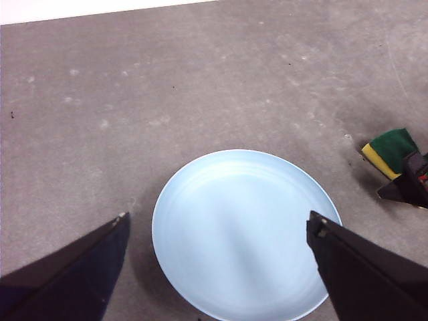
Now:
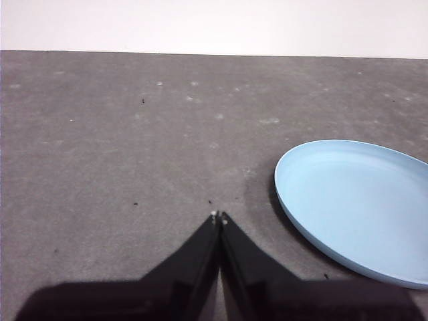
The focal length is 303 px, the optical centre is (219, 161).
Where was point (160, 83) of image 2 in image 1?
[31, 78]
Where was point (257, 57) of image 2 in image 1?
[151, 10]
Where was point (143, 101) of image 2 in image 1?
[12, 115]
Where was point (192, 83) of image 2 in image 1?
[72, 71]
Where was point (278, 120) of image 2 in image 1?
[169, 118]
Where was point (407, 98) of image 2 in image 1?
[304, 57]
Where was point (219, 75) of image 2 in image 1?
[104, 52]
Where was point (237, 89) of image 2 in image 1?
[125, 73]
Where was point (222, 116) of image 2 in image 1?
[107, 123]
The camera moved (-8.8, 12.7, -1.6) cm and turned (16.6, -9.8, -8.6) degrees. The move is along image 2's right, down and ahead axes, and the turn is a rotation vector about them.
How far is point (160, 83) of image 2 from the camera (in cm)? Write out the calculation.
Same point in image 1: (31, 78)
Lens distortion: small
Corrected for the turn = (31, 78) rotated by (-16.6, 9.8, 8.6) degrees = (109, 150)
Disparity in y = 150 - 83 = 67 px
Pixels from centre = 150 - 161 = -11 px
Depth = (focal length · move down - pixels from centre · move ahead) / disparity = (303 · 12.7 - (-11) · (-1.6)) / 67 = (3848.1 - 17.6) / 67 = 3830.5 / 67 = 57.2 cm
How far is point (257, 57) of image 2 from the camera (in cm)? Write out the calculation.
Same point in image 1: (151, 10)
Lens distortion: small
Corrected for the turn = (151, 10) rotated by (-16.6, 9.8, 8.6) degrees = (222, 106)
Disparity in y = 106 - 57 = 49 px
Pixels from centre = 106 - 161 = -55 px
Depth = (focal length · move down - pixels from centre · move ahead) / disparity = (303 · 12.7 - (-55) · (-1.6)) / 49 = (3848.1 - 88) / 49 = 3760.1 / 49 = 76.7 cm
